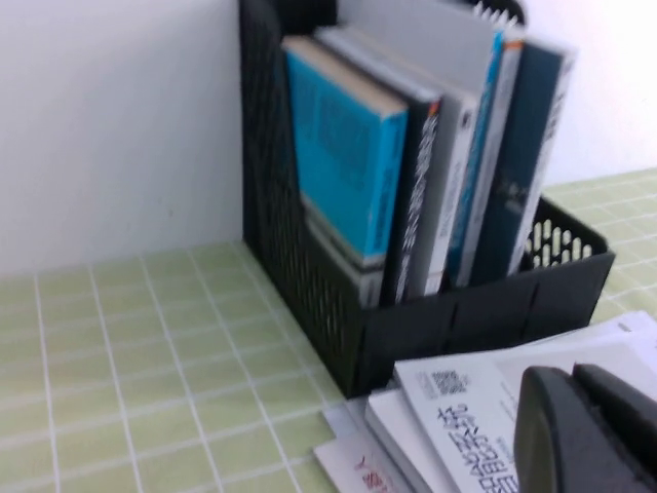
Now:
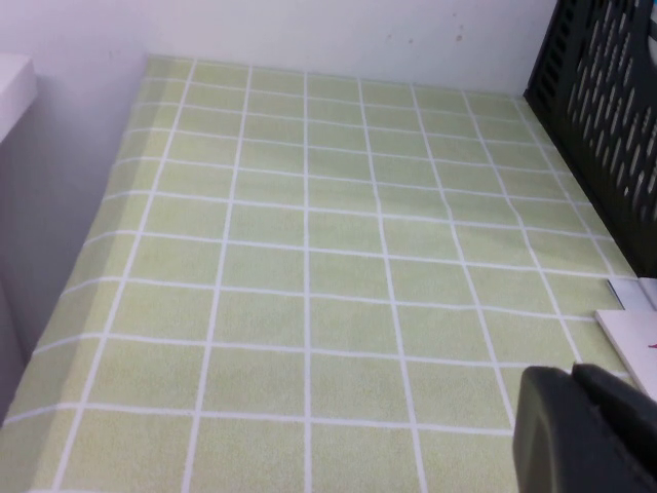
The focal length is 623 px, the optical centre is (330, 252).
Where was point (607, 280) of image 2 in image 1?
[320, 412]
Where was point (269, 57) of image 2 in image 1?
out of view
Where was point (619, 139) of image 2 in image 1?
[308, 287]
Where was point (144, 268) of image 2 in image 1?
out of view
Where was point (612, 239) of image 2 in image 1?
[323, 367]
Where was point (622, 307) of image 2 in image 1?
[334, 435]
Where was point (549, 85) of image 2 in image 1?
[257, 234]
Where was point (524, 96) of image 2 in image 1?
[241, 239]
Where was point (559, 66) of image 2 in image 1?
[259, 219]
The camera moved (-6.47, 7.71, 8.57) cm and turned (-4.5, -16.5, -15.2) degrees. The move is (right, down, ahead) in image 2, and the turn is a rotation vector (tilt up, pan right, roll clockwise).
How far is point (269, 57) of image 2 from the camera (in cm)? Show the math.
Same point in image 1: out of view, so can't triangulate
Depth by eye ~ 52.8 cm
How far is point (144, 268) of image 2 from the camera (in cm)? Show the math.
Same point in image 1: out of view, so can't triangulate
Depth by eye ~ 32.1 cm
